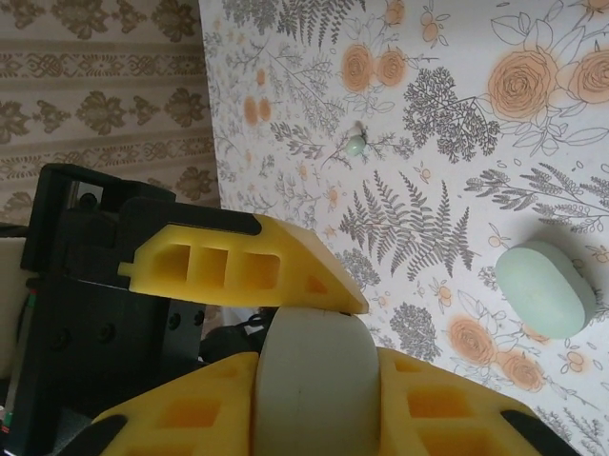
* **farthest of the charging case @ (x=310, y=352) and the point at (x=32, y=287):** point at (x=32, y=287)
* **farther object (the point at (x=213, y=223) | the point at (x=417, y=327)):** point at (x=417, y=327)
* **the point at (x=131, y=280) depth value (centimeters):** 10.0
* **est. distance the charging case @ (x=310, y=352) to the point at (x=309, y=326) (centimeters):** 0.8
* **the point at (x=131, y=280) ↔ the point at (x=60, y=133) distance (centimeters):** 60.8
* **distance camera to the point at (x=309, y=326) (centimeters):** 8.2
